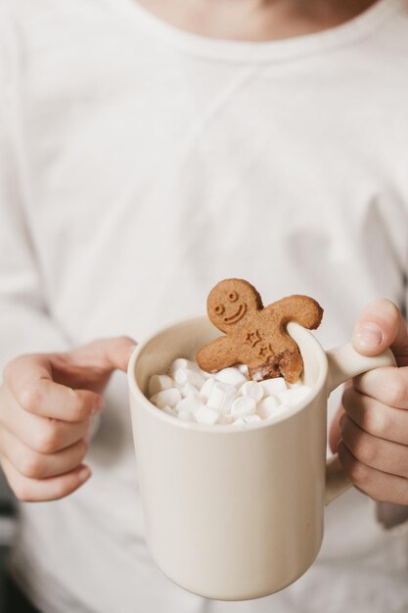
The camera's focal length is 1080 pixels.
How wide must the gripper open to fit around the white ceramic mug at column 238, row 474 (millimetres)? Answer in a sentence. I'd estimate 90 mm.
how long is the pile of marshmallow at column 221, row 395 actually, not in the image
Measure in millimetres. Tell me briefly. Around 67 mm long.
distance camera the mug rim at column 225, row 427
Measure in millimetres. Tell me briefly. Depth: 435 mm.
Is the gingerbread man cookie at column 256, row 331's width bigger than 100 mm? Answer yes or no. no
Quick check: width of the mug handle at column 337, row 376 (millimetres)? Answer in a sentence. I'd put it at 32 mm.
